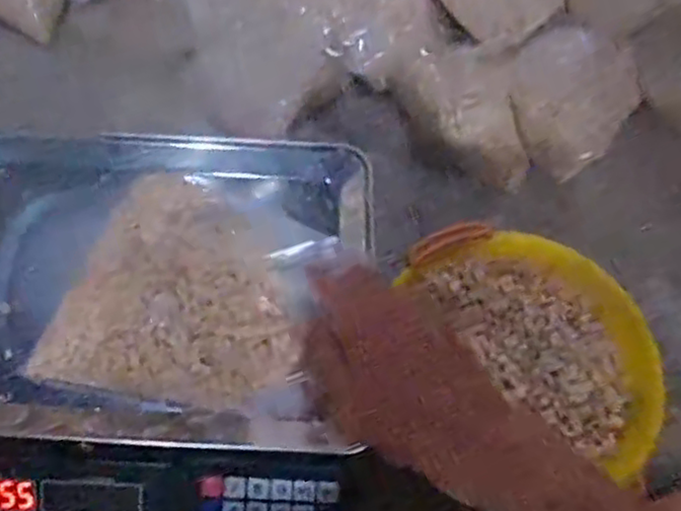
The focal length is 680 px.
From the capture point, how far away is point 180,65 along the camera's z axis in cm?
69.1

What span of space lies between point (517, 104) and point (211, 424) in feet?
1.42

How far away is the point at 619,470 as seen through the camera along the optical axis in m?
0.54

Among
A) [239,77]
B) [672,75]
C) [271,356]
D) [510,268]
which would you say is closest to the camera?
[271,356]

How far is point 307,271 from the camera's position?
1.666ft

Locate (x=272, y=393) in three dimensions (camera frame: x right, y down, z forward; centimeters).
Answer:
(-5.0, 9.9, 48.4)

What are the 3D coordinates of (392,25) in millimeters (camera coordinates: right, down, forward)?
(51, -239, 733)

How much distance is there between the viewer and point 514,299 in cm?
57.7

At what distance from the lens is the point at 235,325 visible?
479 millimetres

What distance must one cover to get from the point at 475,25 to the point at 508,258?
265 mm

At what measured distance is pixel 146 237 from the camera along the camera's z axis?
17.92 inches

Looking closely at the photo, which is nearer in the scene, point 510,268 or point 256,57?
point 510,268

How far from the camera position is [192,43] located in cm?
69.6

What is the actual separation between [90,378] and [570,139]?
52.8 centimetres

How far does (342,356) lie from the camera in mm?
506

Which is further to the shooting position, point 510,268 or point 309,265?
point 510,268

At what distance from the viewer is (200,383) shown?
458 millimetres

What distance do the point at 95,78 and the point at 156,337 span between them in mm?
365

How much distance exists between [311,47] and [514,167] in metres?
0.23

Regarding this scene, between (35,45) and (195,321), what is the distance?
42.3 centimetres

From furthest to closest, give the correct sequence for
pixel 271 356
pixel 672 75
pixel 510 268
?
pixel 672 75 > pixel 510 268 > pixel 271 356

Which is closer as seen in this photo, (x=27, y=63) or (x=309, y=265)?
(x=309, y=265)

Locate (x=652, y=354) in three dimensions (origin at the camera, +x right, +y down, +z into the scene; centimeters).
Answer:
(23.6, 7.7, 56.5)
